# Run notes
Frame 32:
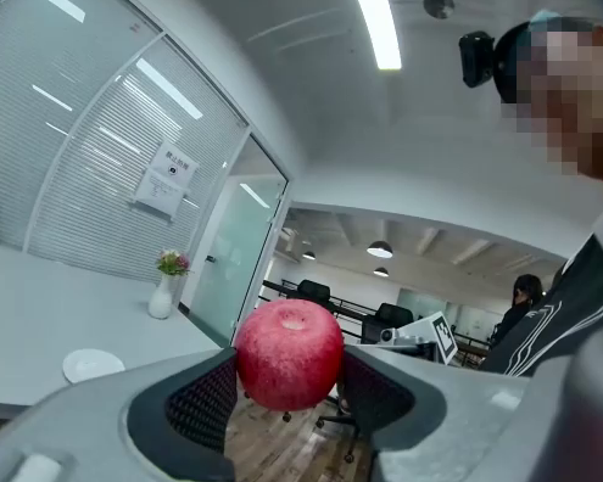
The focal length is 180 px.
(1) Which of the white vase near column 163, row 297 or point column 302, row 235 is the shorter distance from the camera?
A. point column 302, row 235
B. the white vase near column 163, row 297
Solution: B
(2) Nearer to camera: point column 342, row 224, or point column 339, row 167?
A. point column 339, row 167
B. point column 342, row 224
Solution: A
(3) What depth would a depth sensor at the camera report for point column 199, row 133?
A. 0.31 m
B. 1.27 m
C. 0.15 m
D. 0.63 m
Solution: B
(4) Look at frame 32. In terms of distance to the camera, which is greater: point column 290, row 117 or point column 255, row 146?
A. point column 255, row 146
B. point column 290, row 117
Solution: B
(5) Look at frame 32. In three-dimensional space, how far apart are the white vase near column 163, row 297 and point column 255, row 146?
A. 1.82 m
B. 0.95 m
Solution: A
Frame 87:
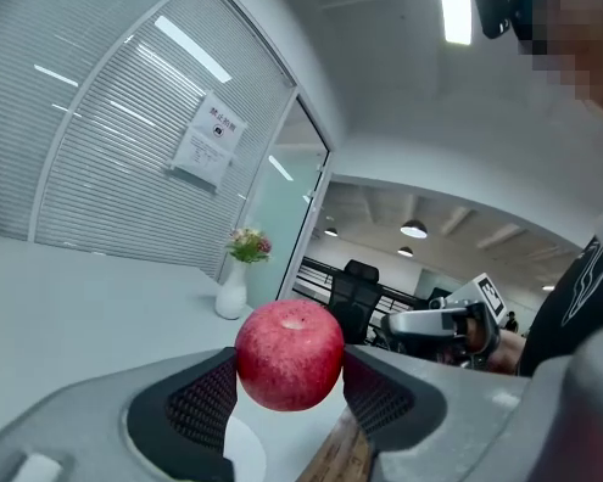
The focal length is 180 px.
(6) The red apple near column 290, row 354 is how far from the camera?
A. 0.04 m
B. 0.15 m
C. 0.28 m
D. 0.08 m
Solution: D
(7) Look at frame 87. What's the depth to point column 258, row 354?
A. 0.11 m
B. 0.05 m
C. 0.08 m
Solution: C
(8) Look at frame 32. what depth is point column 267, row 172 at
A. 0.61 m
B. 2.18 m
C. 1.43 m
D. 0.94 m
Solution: B
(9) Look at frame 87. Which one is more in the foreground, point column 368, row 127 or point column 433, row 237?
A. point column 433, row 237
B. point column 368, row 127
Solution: B
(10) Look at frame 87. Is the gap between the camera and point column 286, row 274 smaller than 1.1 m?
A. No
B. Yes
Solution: A
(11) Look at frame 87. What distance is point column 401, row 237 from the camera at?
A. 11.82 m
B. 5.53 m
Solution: B
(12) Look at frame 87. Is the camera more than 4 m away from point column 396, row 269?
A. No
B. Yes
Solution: B
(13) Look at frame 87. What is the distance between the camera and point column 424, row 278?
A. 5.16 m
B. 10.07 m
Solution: A
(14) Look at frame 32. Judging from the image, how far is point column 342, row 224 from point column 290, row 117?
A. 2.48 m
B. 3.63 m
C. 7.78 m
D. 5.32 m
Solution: B
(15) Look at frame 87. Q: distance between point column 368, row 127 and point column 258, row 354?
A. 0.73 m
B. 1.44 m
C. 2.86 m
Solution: C
